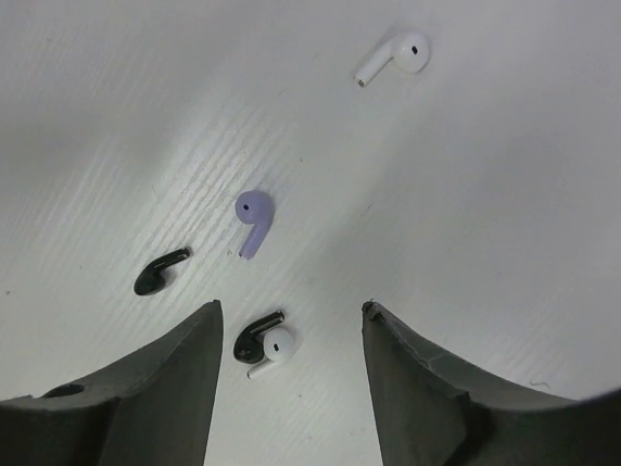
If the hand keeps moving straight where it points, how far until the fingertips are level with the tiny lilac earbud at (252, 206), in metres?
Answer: Approximately 0.065 m.
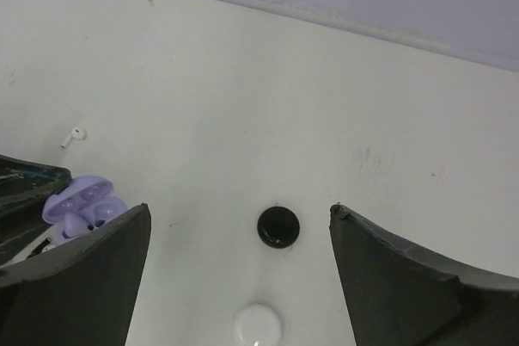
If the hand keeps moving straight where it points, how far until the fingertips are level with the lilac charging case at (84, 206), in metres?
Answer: Approximately 0.041 m.
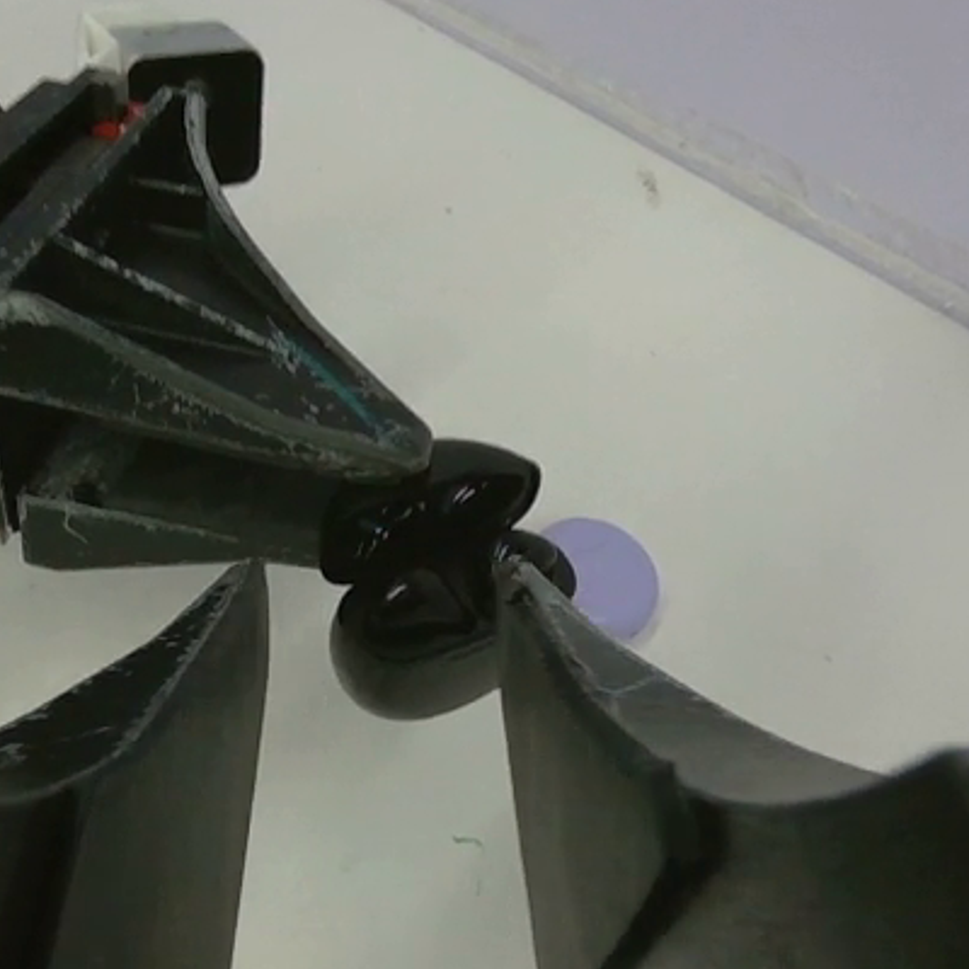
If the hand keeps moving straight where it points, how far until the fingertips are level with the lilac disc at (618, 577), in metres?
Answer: Approximately 0.099 m.
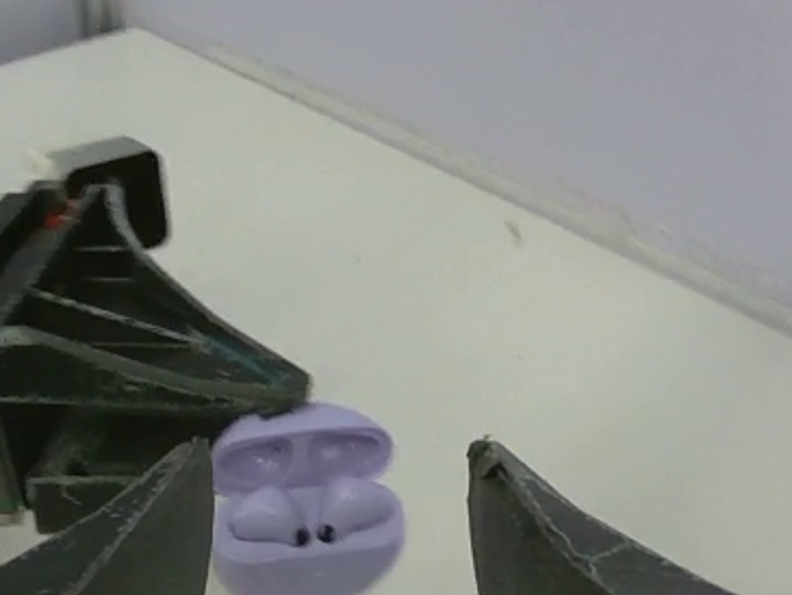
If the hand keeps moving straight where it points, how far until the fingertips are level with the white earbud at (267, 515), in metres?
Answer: Approximately 0.018 m.
